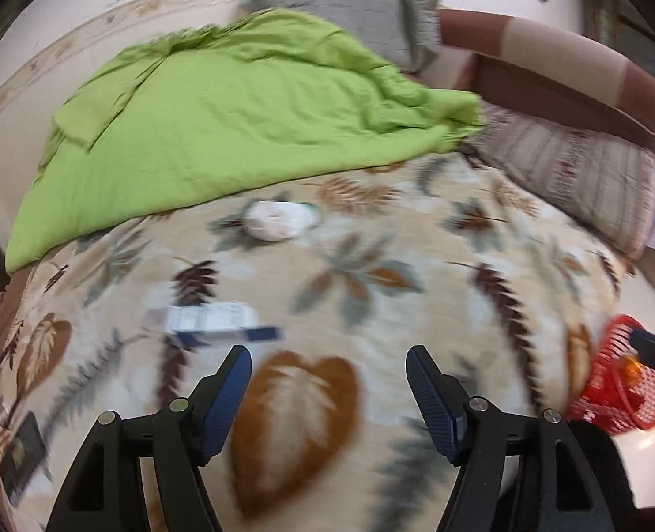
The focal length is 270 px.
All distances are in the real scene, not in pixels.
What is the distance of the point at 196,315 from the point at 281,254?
0.482 ft

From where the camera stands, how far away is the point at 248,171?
0.470 metres

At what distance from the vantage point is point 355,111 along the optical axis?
1.985ft

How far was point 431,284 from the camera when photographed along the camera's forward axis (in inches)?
12.19

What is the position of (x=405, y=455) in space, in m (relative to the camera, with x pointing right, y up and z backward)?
(0.063, -0.151, -0.173)

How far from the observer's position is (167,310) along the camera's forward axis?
275 millimetres

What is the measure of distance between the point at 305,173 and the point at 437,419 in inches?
19.46

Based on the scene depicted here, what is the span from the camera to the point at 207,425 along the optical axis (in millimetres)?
68

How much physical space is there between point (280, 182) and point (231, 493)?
48.7 centimetres

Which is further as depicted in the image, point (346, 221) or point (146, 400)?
point (346, 221)

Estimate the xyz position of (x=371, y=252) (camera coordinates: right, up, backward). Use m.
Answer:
(0.058, 0.018, -0.356)

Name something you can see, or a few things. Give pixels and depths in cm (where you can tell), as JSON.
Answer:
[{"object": "striped pillow", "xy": [574, 170]}, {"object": "crumpled white wrapper", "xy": [277, 218], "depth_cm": 34.9}, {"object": "leaf-patterned bedspread", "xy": [375, 267], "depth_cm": 33.5}, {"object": "rumpled green quilt", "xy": [225, 116], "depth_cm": 47.6}, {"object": "red mesh basket", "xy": [613, 381]}]

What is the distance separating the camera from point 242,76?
50.2cm

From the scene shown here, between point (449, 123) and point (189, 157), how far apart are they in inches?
25.41

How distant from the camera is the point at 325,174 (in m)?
0.522

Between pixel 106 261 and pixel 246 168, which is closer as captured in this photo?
pixel 106 261

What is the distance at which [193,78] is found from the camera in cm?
44.4

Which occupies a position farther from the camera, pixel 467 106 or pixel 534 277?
pixel 467 106
